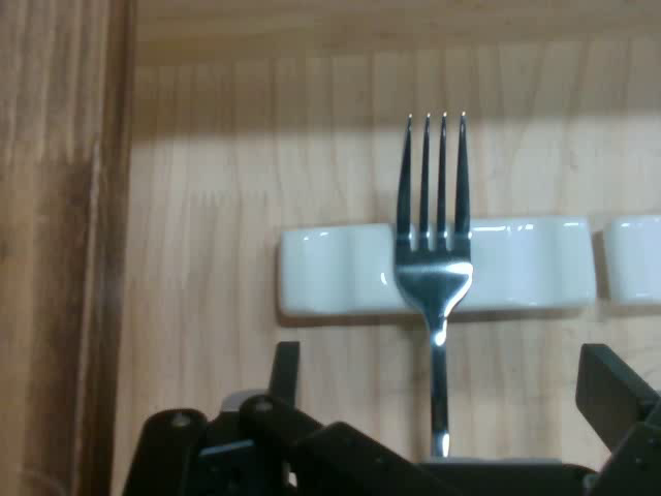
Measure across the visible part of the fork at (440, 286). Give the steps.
Real size: about 2.6 cm
Endpoints: (398, 286), (470, 286)
Size in the image = 470 - 398 = 72 px
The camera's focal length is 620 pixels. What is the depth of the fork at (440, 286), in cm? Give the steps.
Distance = focal length * real size / size in the image = 620 * 2.6 / 72 = 22.4 cm
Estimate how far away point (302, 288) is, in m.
0.232
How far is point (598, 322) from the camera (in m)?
0.229
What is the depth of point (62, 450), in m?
0.125
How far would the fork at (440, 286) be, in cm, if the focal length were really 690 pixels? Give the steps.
Distance = focal length * real size / size in the image = 690 * 2.6 / 72 = 24.9 cm
